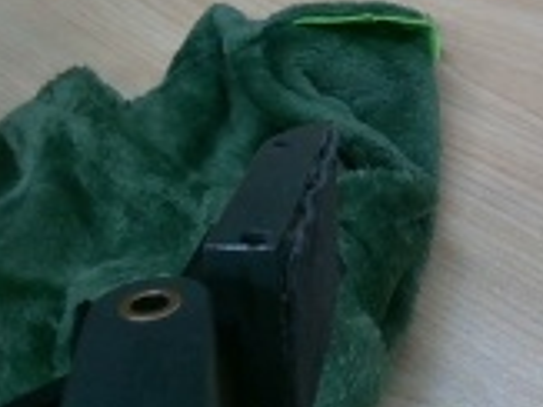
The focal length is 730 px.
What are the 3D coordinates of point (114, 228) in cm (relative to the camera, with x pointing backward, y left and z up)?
(-20.9, 4.1, -0.6)

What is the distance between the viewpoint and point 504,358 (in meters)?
0.172

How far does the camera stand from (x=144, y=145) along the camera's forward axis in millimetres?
221

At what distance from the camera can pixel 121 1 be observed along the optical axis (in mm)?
280

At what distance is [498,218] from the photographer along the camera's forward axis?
0.623ft

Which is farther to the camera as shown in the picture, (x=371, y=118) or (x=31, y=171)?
(x=31, y=171)

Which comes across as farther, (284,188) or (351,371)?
(351,371)

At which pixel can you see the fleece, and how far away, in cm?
(48, 198), 21.6 cm

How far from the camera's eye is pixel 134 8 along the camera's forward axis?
27.7 centimetres

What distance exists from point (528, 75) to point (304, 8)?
70 mm

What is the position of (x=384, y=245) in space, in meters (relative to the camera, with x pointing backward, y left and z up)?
(-0.158, -0.025, -0.009)

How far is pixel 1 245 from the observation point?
8.16 inches

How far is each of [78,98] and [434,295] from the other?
122 millimetres

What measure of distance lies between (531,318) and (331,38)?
0.308 feet

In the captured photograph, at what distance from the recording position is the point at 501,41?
0.218 metres

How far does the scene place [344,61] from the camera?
19.9 centimetres

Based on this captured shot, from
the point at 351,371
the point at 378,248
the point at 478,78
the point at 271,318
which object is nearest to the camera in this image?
the point at 271,318

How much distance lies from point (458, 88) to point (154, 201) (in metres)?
0.094
